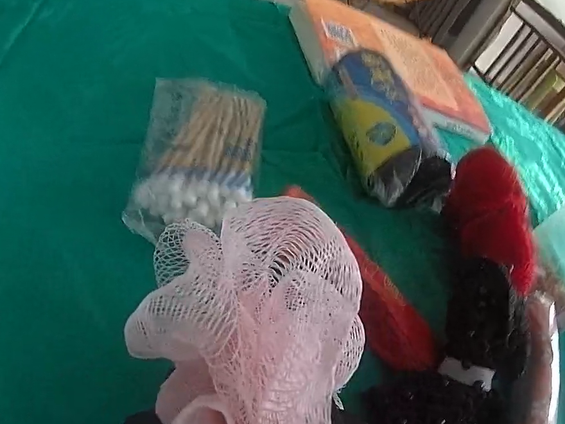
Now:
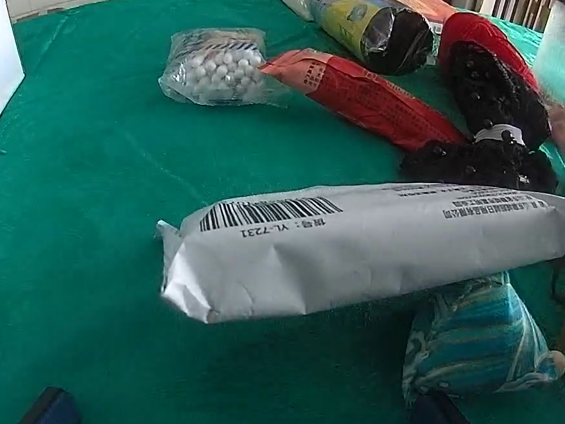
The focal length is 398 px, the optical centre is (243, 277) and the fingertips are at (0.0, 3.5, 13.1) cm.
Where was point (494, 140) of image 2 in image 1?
[466, 386]
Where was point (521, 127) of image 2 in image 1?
[496, 369]
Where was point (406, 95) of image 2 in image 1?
[398, 299]
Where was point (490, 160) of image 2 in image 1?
[457, 414]
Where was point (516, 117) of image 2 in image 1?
[497, 359]
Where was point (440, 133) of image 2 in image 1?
[414, 354]
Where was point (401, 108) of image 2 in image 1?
[387, 321]
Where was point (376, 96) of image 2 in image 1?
[368, 298]
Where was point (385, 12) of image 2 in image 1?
[413, 152]
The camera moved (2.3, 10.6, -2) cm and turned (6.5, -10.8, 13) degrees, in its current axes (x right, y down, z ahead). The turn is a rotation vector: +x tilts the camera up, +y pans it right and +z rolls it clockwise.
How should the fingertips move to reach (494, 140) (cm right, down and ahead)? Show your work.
Same point in image 1: (466, 386)
Lens distortion: too large to triangulate
Depth ≈ 15.5 cm
Right of the camera ≈ 12.0 cm
Down from the camera ≈ -6.6 cm
From the fingertips = (right, down, depth) - fingertips = (12.0, -6.6, 15.5) - (0.0, 3.5, 13.1) = (12.0, -10.1, 2.4) cm
Is that point where the fingertips would close? no
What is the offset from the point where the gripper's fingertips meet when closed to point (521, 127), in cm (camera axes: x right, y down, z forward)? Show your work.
Same point in image 1: (496, 369)
Lens distortion: too large to triangulate
Depth ≈ 15.3 cm
Right of the camera ≈ 14.0 cm
Down from the camera ≈ -7.5 cm
From the fingertips = (right, down, depth) - fingertips = (14.0, -7.5, 15.3) - (0.0, 3.5, 13.1) = (14.0, -11.0, 2.2) cm
Is that point where the fingertips would close? no
